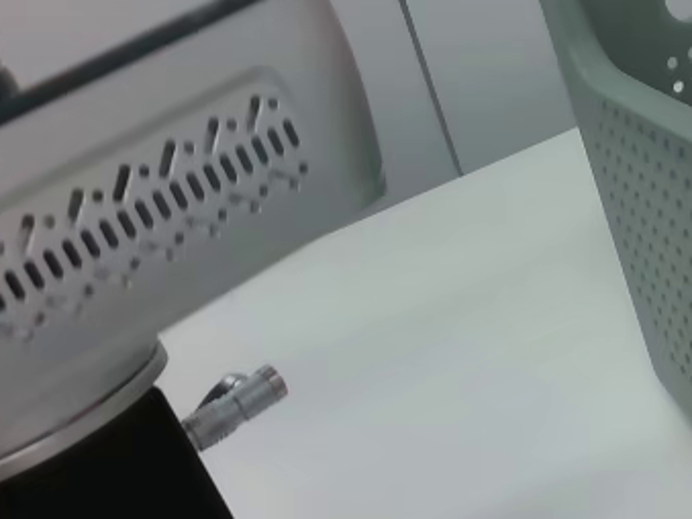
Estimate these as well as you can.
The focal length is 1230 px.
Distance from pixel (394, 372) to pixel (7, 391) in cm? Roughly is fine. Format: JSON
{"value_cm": 34}

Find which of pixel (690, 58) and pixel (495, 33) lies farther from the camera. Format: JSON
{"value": "pixel (495, 33)"}

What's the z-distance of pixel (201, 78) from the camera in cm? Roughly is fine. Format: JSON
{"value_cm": 24}

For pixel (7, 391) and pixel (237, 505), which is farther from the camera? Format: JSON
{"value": "pixel (237, 505)"}

